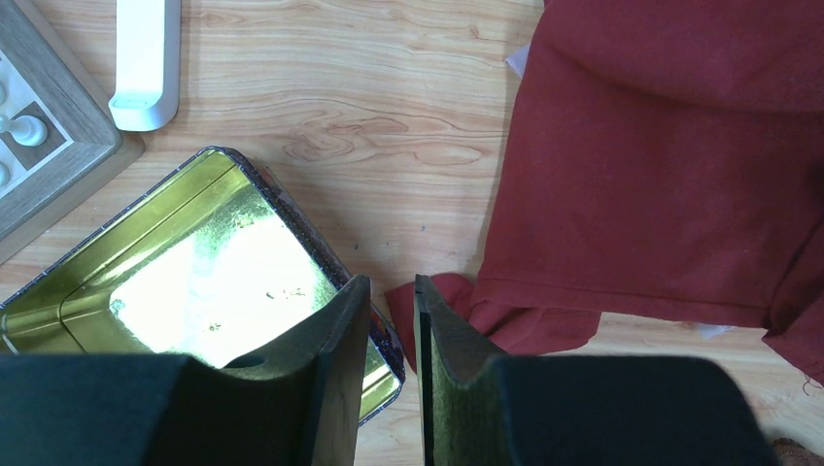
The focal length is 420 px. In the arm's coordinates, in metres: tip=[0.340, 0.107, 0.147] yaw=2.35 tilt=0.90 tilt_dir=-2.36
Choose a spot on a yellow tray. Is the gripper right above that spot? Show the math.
Yellow tray: pixel (125, 242)
Going straight down, the gripper lands at: (400, 266)
Gap right in the picture ≈ -0.168 m
Gap up in the picture ≈ 0.015 m
Picture right, in the arm's axes = (cos(yaw), sin(yaw)) = (cos(2.35), sin(2.35)) = (-0.703, 0.711)
Picture up, in the arm's axes = (-sin(yaw), cos(yaw)) = (-0.711, -0.703)
Move = gap right × picture right + gap up × picture up = -0.168 × (-0.703, 0.711) + 0.015 × (-0.711, -0.703) = (0.107, -0.130) m
Goal = tip + move = (0.340, 0.107) + (0.107, -0.130) = (0.447, -0.023) m
Length of the move = √(0.107² + (-0.130)²) = 0.168 m
Lined up (within 0.02 m)? 0.168 ≥ 0.02, so no
